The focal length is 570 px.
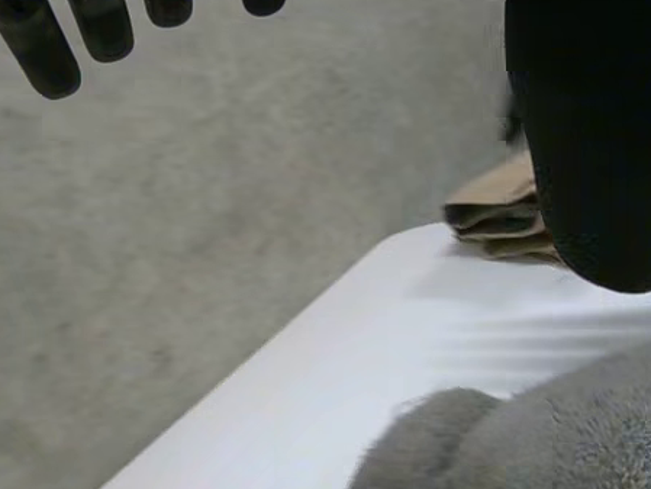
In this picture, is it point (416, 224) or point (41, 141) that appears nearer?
point (41, 141)

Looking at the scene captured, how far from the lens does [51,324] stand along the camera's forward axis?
1.951 feet

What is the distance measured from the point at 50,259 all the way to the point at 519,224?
49.5 centimetres

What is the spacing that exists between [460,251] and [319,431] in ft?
1.050

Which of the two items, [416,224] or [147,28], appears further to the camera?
[416,224]

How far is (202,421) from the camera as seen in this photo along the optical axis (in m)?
0.631

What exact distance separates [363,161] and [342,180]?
6.2 centimetres

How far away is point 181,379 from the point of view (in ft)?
2.251

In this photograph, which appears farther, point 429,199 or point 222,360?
point 429,199

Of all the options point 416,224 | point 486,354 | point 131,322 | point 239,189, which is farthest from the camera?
point 416,224

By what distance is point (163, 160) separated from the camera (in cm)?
71.1

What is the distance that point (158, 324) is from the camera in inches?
26.63

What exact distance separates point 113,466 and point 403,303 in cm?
36.7

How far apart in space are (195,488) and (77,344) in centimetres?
21.6

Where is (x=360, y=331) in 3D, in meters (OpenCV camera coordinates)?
(0.037, 0.096, 0.642)

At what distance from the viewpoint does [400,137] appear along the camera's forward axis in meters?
1.027

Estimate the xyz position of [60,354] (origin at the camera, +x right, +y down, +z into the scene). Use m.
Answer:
(-0.286, 0.119, 0.596)

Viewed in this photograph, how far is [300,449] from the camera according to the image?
47.9 cm

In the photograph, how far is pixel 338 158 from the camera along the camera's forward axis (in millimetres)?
917

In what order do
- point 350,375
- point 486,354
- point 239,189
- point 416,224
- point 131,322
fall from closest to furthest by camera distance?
point 486,354, point 350,375, point 131,322, point 239,189, point 416,224

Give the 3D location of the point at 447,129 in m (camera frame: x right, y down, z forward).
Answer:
(0.235, -0.224, 1.124)

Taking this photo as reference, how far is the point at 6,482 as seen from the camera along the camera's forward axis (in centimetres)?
54.7

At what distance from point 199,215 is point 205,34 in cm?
26.5
